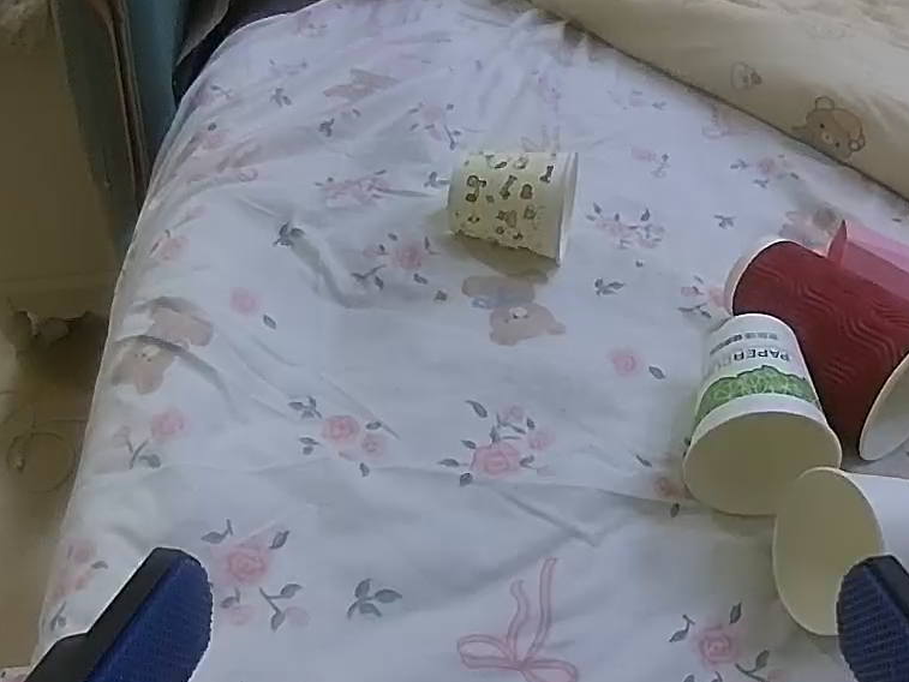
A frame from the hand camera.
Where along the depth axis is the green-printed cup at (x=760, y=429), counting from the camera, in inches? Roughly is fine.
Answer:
~12 in
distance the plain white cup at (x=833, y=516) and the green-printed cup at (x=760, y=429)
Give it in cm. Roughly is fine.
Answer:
~5 cm
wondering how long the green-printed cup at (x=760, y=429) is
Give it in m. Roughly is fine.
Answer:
~0.09 m
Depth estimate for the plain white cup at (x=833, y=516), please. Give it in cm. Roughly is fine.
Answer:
~28 cm
